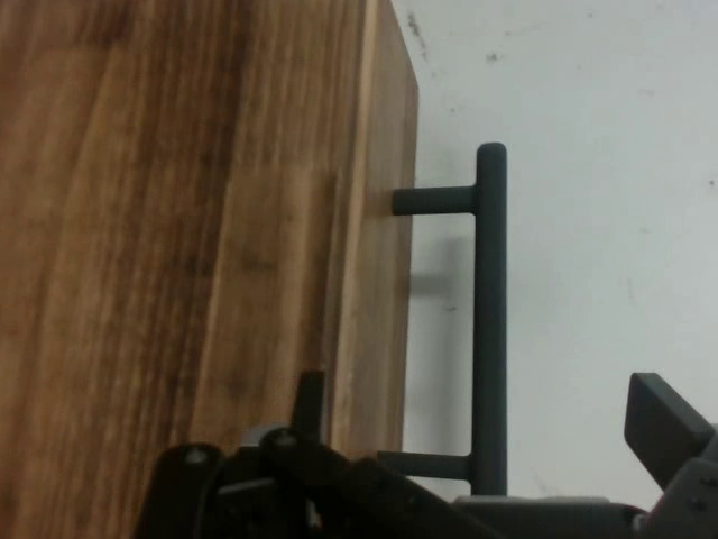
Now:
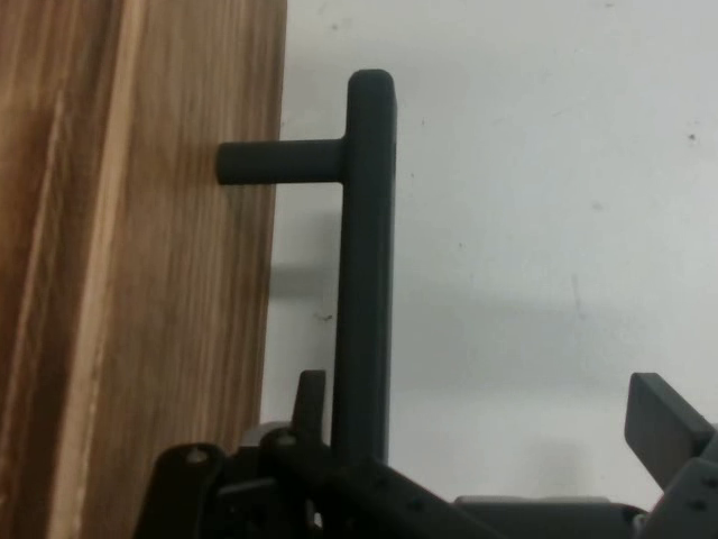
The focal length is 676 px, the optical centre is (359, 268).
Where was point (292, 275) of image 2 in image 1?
[427, 280]
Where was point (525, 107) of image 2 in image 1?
[592, 163]
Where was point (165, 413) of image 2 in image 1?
[376, 347]
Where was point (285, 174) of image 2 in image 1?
[436, 208]
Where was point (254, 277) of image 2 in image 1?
[405, 280]
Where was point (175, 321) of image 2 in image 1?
[378, 295]
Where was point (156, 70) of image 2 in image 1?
[373, 148]
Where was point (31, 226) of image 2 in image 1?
[328, 232]
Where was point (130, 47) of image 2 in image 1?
[365, 137]
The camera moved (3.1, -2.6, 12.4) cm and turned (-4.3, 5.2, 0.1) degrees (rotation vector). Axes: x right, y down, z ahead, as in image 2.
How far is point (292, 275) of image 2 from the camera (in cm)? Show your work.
In image 1: (427, 280)
Lens distortion: small
With the camera's turn undone = (427, 280) rotated by (4.3, -5.2, -0.1) degrees = (365, 229)
Disparity in x = 365 − 292 = 73 px
Pixels from centre = 365 − 359 = 6 px
Depth = (focal length × move right − pixels from centre × move ahead) ÷ disparity = (676 × 3.1 − 6 × 12.4) ÷ 73 = (2095.6 − 74.4) ÷ 73 = 2021.2 ÷ 73 = 27.7 cm
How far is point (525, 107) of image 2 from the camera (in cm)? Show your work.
In image 1: (592, 163)
Lens distortion: small
With the camera's turn undone = (592, 163) rotated by (4.3, -5.2, -0.1) degrees = (528, 113)
Disparity in y = 113 − 107 = 6 px, too small to triangulate
Depth by eye ≈ 27.8 cm
